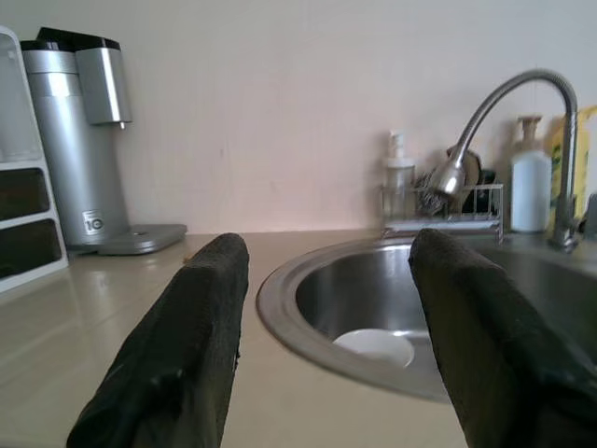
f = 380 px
From this vantage point, how far off is the spot at pixel (285, 368)? Tell me briefly.
In this image, the depth of the spot at pixel (285, 368) is roughly 0.309 metres.

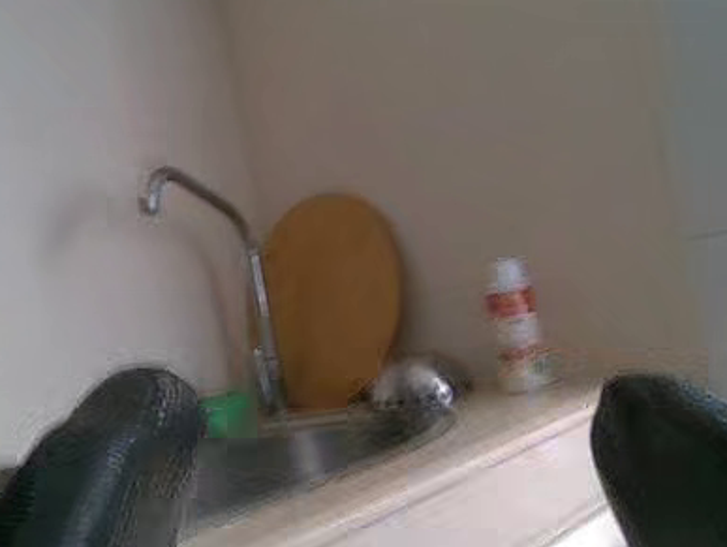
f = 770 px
From this vantage point, how far off is the spot at pixel (489, 375)? Tell me briefly.
In this image, the depth of the spot at pixel (489, 375) is roughly 0.885 metres.

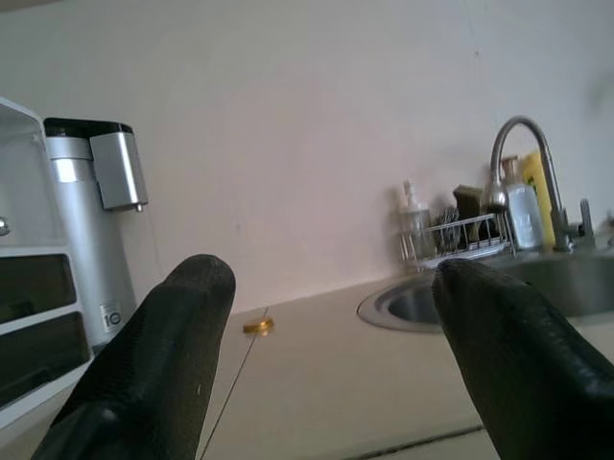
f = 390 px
From this vantage point, how far off is the spot at pixel (454, 64)? Tell me briefly.
In this image, the depth of the spot at pixel (454, 64) is roughly 0.844 metres.

